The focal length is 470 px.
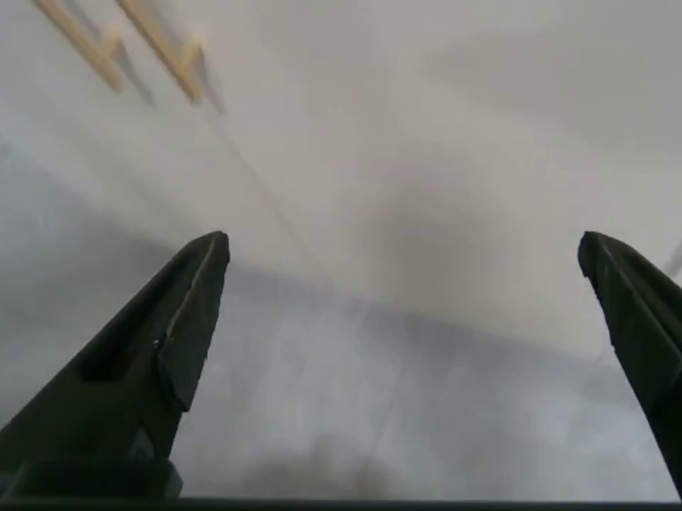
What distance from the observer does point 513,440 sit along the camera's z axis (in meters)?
0.70

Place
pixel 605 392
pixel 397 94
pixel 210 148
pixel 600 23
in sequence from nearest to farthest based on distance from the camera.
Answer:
pixel 600 23 < pixel 397 94 < pixel 210 148 < pixel 605 392

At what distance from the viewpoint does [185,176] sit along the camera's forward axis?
56.9 centimetres

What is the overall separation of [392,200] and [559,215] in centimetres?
14.7

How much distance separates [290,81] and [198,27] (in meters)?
0.07

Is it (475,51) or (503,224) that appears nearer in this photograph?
(475,51)

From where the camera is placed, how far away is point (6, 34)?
1.479 ft

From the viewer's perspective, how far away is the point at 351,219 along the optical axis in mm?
501

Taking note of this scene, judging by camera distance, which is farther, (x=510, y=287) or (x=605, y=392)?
(x=605, y=392)

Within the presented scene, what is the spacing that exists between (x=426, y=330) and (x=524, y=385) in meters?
0.18

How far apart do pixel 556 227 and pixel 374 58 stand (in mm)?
204

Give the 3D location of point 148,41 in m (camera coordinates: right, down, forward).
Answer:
(-0.141, -0.158, 0.352)

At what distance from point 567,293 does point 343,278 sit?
12.12 inches

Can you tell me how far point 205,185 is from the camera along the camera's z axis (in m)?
0.57

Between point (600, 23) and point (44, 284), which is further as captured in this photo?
point (44, 284)

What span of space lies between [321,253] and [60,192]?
41.7 centimetres

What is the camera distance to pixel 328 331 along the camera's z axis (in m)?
0.86

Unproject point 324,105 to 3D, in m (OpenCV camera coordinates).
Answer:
(-0.012, -0.114, 0.354)

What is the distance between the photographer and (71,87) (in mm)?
485

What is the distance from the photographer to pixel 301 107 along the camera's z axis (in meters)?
0.37

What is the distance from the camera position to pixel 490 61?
0.26 metres

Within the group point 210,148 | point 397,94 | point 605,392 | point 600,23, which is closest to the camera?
point 600,23

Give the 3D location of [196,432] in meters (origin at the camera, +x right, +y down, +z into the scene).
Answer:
(-0.256, 0.317, 0.852)
